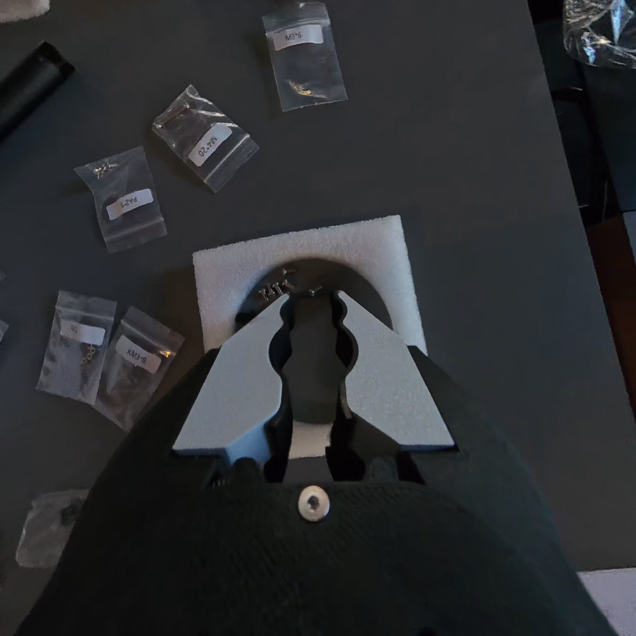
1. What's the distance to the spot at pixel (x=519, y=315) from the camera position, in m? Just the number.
0.148
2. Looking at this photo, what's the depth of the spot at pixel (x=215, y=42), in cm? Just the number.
17.2
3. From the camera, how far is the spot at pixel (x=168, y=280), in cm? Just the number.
16.2
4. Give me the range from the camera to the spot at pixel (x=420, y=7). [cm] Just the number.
16.4
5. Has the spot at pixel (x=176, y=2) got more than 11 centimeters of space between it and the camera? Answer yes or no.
yes
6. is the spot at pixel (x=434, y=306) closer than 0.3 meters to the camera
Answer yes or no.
yes
